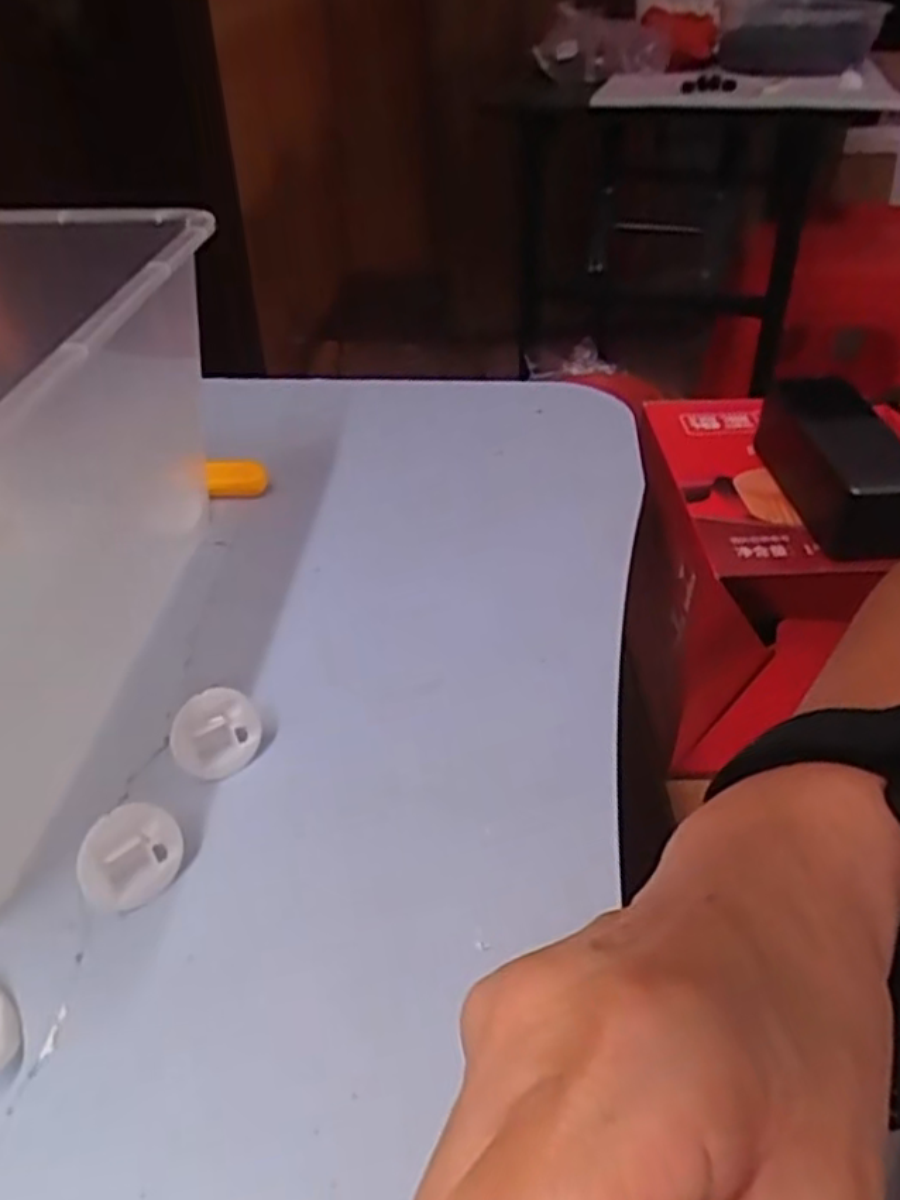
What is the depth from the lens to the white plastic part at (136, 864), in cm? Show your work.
Edge pixels: (129, 803), (129, 911)
Actual size parallel to the image plane ~ 3.5 cm
Apparent size = 911 - 803 = 108 px
Focal length ~ 880 px
Distance = focal length * actual size / apparent size = 880 * 3.5 / 108 = 28.5 cm
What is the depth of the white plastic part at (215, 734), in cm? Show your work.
Edge pixels: (215, 687), (215, 781)
Actual size parallel to the image plane ~ 3.5 cm
Apparent size = 781 - 687 = 94 px
Distance = focal length * actual size / apparent size = 880 * 3.5 / 94 = 32.8 cm
